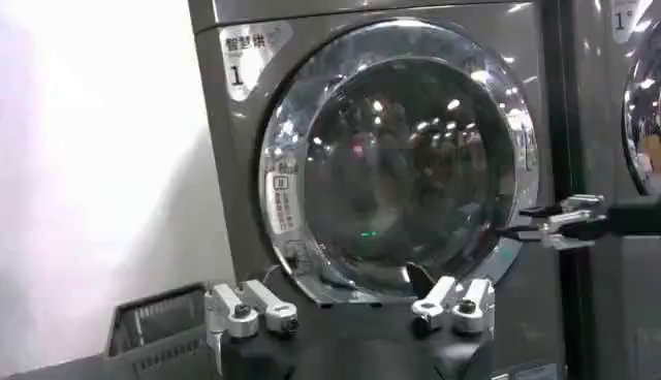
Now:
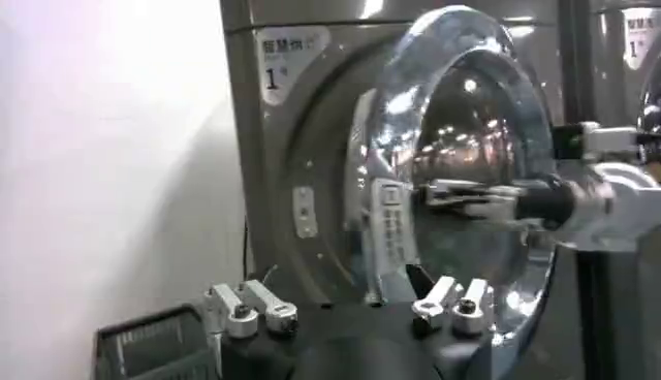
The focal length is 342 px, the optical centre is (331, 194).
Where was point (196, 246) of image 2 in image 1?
[205, 229]
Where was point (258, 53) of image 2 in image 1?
[223, 51]
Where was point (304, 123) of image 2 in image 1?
[270, 116]
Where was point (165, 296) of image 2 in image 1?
[178, 276]
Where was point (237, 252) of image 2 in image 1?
hidden
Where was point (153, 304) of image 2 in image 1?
[167, 282]
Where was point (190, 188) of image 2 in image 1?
[196, 175]
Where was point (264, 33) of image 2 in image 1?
[227, 32]
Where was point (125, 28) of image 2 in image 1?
[127, 23]
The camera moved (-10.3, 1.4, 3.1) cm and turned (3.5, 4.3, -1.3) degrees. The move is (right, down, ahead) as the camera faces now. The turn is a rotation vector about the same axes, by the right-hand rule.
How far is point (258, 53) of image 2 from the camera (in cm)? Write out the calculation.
Match in image 1: (223, 51)
Lens distortion: small
With the camera's turn undone = (223, 51) rotated by (-3.5, -4.3, 1.3) degrees = (200, 69)
Disparity in x = 200 − 258 = -58 px
Pixels from centre = 200 − 331 = -131 px
Depth = (focal length × move right − pixels from centre × move ahead) ÷ disparity = (342 × (-10.3) − (-131) × 3.1) ÷ (-58) = (-3522.6 − (-406.1)) ÷ (-58) = -3116.5 ÷ (-58) = 53.7 cm
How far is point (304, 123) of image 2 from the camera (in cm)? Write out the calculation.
Match in image 1: (270, 116)
Lens distortion: small
With the camera's turn undone = (270, 116) rotated by (-3.5, -4.3, 1.3) degrees = (246, 135)
Disparity in x = 246 − 304 = -58 px
Pixels from centre = 246 − 331 = -85 px
Depth = (focal length × move right − pixels from centre × move ahead) ÷ disparity = (342 × (-10.3) − (-85) × 3.1) ÷ (-58) = (-3522.6 − (-263.5)) ÷ (-58) = -3259.1 ÷ (-58) = 56.2 cm
